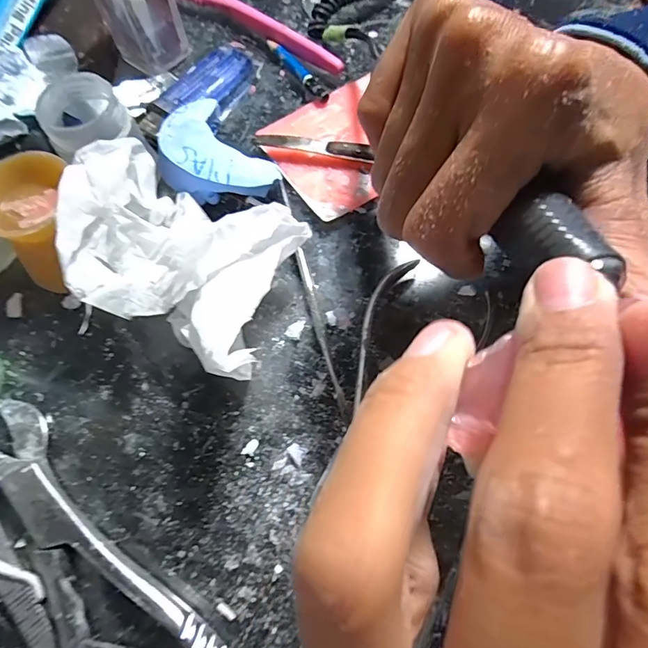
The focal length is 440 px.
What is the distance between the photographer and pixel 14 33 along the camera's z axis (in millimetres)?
276

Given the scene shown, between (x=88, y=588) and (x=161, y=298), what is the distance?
0.118m

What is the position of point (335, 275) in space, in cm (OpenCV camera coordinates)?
(0.6, -2.4, 22.3)

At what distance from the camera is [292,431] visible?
0.195m

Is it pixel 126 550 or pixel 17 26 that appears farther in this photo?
pixel 17 26

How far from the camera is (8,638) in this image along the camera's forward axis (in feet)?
0.558

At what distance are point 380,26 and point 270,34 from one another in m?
0.074

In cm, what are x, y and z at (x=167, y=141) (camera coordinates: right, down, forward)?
(-7.9, -9.2, 22.1)

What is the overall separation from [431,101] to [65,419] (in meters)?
0.196

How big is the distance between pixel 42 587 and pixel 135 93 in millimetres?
257

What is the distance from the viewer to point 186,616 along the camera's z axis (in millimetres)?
165

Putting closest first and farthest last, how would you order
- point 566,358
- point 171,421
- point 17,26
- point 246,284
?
point 566,358, point 246,284, point 171,421, point 17,26

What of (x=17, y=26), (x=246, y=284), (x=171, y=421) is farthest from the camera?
(x=17, y=26)

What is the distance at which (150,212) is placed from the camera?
20.8 centimetres

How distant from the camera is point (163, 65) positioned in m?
0.272

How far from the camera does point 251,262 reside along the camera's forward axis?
0.605 ft

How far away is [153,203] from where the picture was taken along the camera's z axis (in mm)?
207

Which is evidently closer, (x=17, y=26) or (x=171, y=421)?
(x=171, y=421)

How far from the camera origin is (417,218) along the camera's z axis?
0.384 feet

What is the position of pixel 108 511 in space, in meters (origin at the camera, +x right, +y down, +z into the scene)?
(-0.091, 0.079, 0.185)

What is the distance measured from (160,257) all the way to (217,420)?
0.075m

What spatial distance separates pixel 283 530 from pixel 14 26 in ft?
1.110

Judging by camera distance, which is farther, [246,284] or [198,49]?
[198,49]
